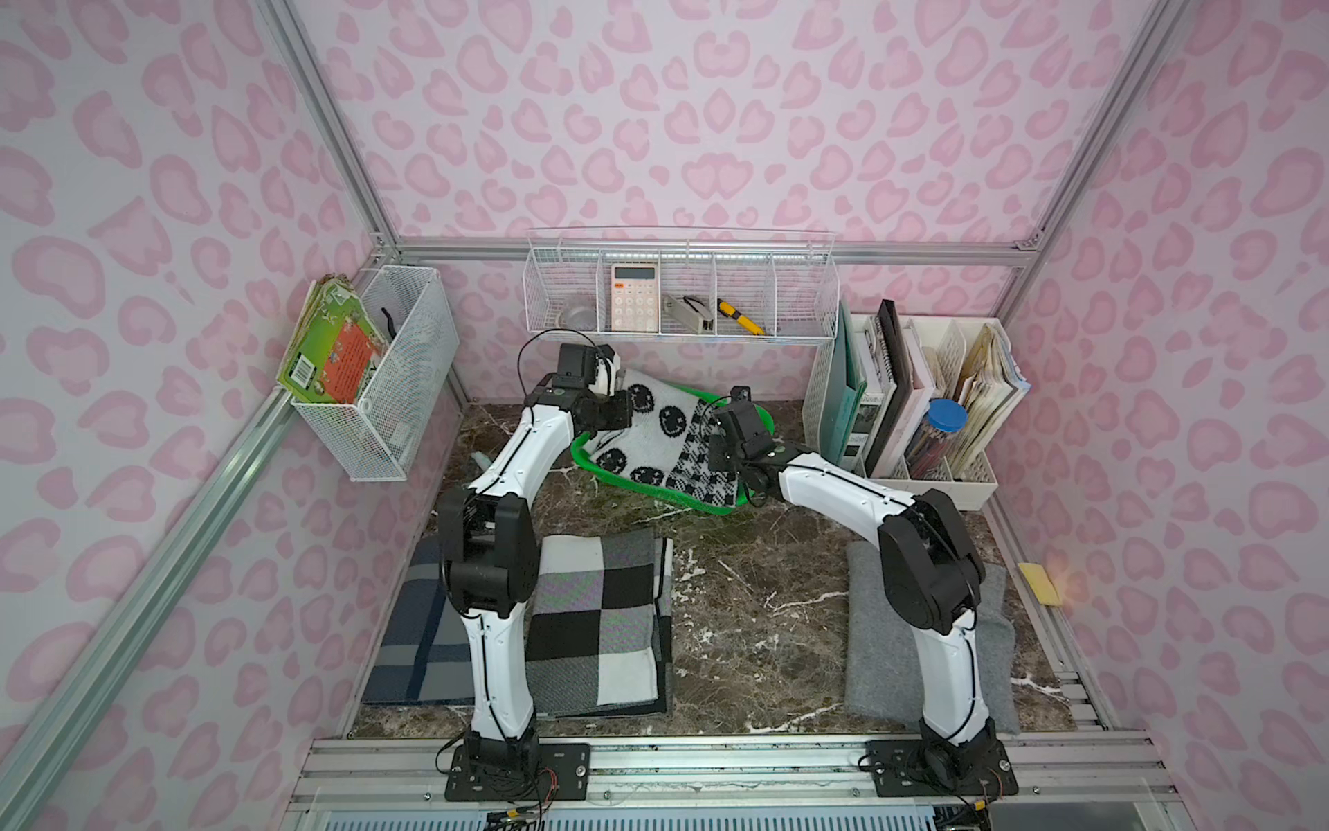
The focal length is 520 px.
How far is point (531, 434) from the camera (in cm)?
65.1
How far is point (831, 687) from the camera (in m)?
0.825
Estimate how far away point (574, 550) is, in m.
0.966
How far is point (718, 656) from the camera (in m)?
0.857
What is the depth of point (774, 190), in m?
0.908
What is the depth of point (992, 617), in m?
0.828
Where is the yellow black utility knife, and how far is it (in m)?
(747, 324), 0.992 m
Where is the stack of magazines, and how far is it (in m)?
(992, 382), 0.888 m
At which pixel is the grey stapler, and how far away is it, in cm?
(700, 319), 91.3 cm
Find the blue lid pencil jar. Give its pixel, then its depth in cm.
(927, 456), 98.1 cm
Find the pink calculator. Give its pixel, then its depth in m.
(635, 285), 0.964 m
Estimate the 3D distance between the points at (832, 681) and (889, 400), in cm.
47.0
